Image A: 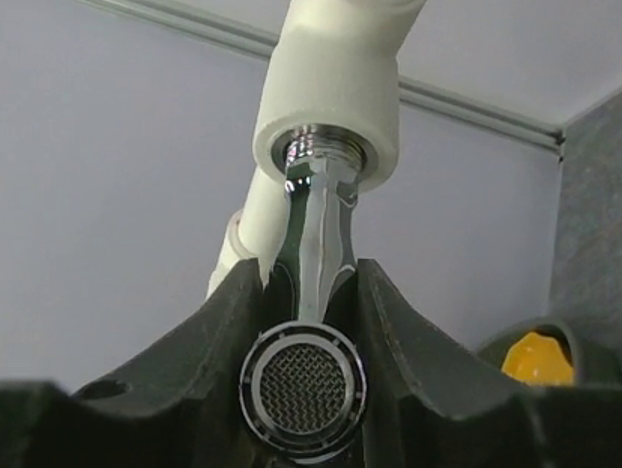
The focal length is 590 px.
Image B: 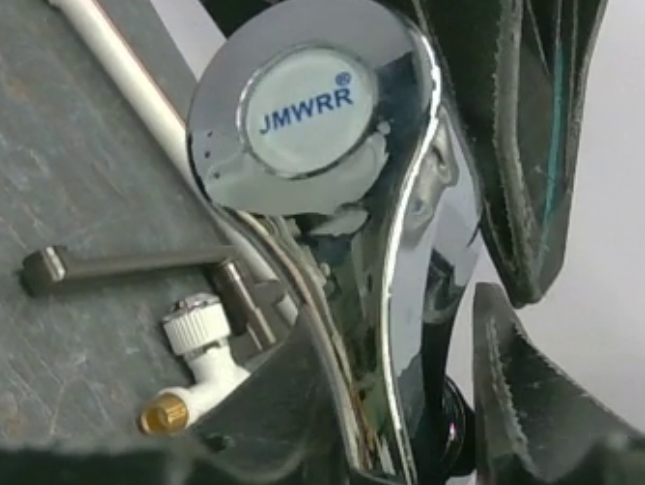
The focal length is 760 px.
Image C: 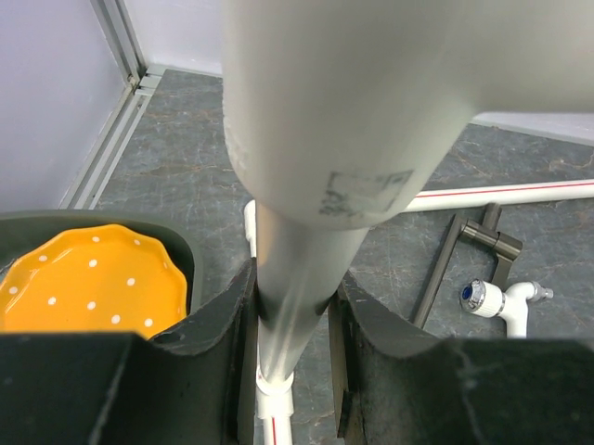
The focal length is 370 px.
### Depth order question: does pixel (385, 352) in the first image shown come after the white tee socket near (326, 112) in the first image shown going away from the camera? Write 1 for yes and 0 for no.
0

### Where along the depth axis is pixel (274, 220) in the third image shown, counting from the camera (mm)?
79

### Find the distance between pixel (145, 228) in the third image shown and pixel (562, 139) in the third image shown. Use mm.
610

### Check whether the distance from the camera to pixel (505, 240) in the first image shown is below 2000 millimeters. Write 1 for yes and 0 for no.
1

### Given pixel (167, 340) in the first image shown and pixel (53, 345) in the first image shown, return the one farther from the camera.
pixel (53, 345) in the first image shown

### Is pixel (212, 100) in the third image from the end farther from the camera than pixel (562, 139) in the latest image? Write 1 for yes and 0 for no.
1

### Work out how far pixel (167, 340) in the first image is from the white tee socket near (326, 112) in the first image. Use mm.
78

